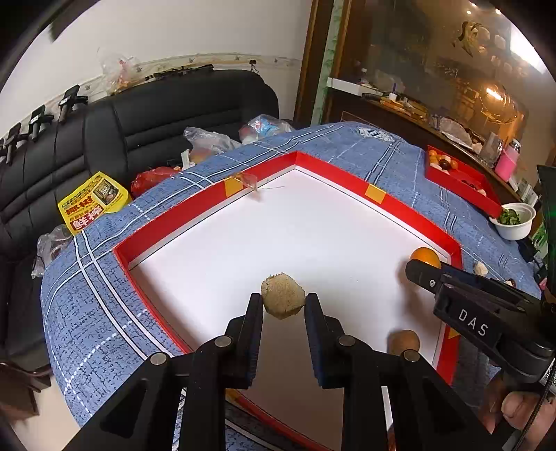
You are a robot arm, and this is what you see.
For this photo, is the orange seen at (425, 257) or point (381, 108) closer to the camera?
the orange seen at (425, 257)
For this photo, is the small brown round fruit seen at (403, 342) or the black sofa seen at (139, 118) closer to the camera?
the small brown round fruit
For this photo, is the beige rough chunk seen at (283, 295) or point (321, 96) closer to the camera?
the beige rough chunk seen at (283, 295)
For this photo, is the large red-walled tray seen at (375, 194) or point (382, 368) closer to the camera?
point (382, 368)
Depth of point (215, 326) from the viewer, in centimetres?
13.4 cm
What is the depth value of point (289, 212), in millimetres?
226 mm
